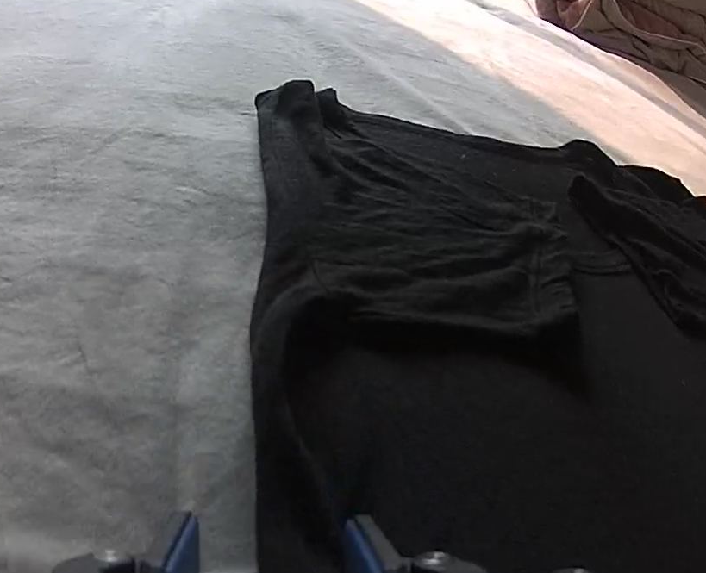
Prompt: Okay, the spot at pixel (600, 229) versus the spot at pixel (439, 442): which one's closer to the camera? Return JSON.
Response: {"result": "spot at pixel (439, 442)"}

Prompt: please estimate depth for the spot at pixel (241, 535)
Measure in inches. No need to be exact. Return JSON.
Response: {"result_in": 6}

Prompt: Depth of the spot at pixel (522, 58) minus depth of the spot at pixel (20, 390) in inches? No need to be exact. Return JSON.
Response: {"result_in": 19}

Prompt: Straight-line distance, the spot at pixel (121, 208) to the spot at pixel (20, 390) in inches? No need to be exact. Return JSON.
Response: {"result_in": 4}

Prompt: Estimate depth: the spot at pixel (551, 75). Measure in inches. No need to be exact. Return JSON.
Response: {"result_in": 25}

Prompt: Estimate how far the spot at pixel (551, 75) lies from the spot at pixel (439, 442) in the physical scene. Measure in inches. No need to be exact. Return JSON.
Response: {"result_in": 22}

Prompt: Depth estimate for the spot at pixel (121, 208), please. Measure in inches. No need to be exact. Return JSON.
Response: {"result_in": 10}

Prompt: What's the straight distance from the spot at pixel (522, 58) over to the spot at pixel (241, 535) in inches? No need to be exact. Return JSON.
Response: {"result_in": 25}

